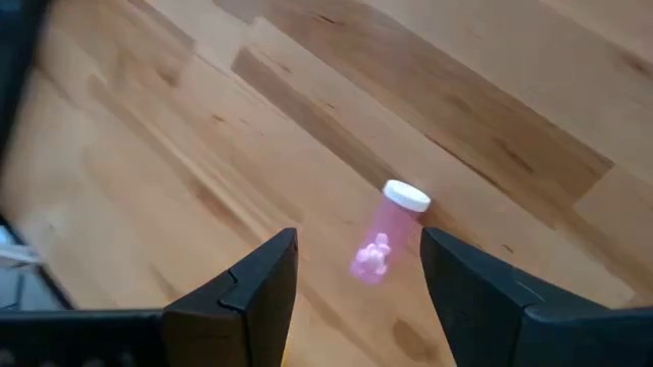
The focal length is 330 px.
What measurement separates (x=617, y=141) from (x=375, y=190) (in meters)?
0.128

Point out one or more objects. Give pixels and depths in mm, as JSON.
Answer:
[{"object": "white-capped pink bottle", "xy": [386, 233], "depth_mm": 214}]

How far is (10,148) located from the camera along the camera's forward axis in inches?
15.09

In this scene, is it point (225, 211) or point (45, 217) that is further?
point (45, 217)

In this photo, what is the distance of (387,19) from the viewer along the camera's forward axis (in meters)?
0.201

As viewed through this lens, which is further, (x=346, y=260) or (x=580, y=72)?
(x=346, y=260)

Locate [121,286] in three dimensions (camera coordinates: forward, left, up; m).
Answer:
(0.325, 0.211, -0.103)

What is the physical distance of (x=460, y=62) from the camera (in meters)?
0.187

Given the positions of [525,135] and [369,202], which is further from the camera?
[369,202]

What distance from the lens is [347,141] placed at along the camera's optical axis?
8.59 inches

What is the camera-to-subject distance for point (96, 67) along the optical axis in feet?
1.020

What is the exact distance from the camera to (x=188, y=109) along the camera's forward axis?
0.886 feet

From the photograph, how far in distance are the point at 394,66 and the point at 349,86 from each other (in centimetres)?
3.1

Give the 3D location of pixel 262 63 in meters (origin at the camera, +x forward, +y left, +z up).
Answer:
(0.238, 0.051, 0.087)

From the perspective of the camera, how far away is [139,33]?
28.4 centimetres

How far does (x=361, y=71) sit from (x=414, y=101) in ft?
0.129

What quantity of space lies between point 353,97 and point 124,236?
0.857ft

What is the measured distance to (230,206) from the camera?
0.262 m
